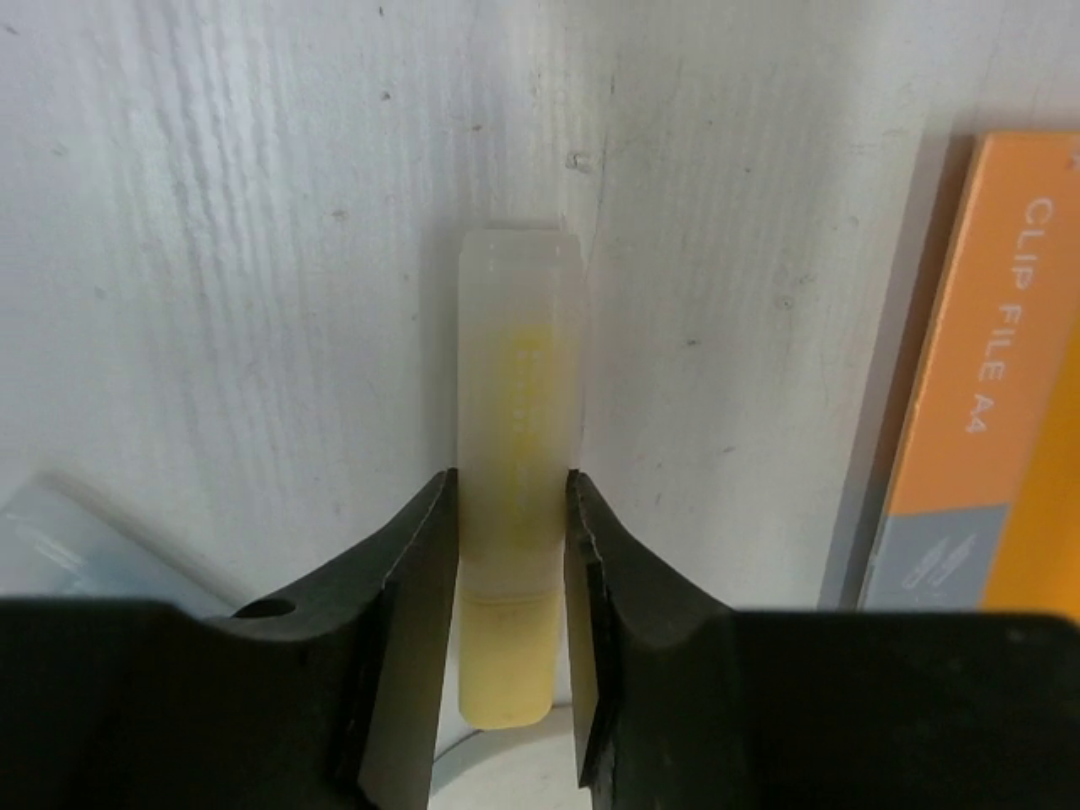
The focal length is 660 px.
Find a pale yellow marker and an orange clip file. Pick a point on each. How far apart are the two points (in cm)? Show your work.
Pale yellow marker: pixel (518, 387), depth ≈ 13.3 cm
Orange clip file: pixel (996, 372), depth ≈ 14.9 cm
Offset in the image plane ≈ 10.8 cm
Depth offset = 14.9 - 13.3 = 1.6 cm
Total distance = sqrt(offset in the image plane^2 + depth offset^2) = sqrt(10.8^2 + 1.6^2) = 10.9 cm
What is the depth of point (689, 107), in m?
0.131
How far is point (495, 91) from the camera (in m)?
0.124
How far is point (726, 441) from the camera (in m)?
0.162
